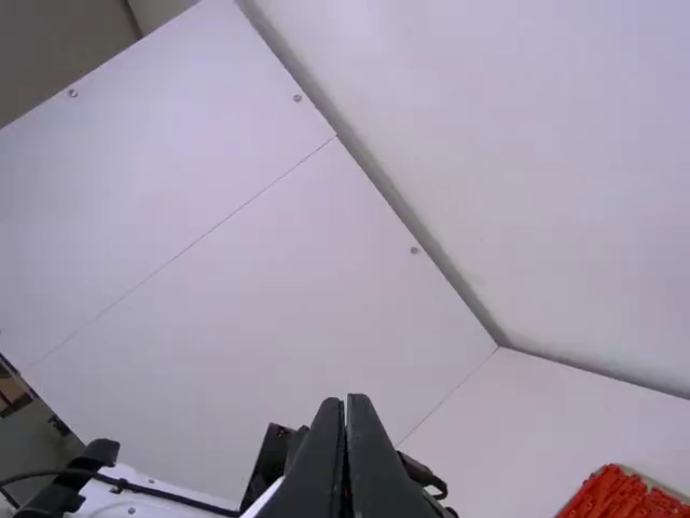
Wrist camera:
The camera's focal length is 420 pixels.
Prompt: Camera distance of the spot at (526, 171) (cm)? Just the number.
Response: 56.5

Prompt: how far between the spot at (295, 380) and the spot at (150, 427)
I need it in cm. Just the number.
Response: 29.0

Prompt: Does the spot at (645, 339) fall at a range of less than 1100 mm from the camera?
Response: Yes

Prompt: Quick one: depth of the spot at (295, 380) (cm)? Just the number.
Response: 86.5

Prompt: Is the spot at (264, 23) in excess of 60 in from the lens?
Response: No

